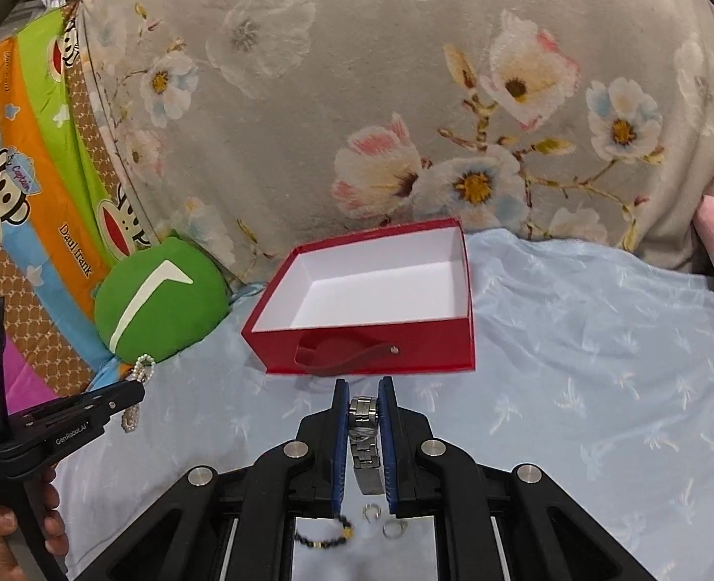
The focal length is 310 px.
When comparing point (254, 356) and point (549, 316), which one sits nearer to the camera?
point (549, 316)

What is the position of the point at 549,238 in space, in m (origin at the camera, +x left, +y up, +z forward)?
(-0.376, 0.108, 0.525)

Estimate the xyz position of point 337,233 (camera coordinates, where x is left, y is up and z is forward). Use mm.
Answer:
(41, 118, 642)

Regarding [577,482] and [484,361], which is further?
[484,361]

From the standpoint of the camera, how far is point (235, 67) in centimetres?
41.9

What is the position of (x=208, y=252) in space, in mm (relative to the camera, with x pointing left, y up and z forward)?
(367, 99, 706)

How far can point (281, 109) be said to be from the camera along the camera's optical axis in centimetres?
46.9

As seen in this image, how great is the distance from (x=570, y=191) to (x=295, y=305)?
562 millimetres

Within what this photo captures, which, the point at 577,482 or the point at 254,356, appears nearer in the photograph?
the point at 577,482

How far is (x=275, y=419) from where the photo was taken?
1.272 ft

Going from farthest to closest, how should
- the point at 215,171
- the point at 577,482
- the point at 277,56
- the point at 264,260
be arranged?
1. the point at 264,260
2. the point at 215,171
3. the point at 277,56
4. the point at 577,482

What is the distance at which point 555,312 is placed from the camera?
40.0 cm

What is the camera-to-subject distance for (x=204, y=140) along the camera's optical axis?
20.56 inches

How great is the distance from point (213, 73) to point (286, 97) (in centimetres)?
16.4

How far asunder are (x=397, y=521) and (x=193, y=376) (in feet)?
1.516

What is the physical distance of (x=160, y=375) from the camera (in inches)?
21.85

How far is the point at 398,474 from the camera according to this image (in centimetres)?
6.4

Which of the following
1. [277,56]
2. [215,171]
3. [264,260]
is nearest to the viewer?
[277,56]

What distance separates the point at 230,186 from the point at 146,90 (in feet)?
1.050

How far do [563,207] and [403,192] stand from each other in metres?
0.303

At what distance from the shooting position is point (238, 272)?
0.738m

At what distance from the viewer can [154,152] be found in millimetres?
547

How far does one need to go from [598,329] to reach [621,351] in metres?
0.051
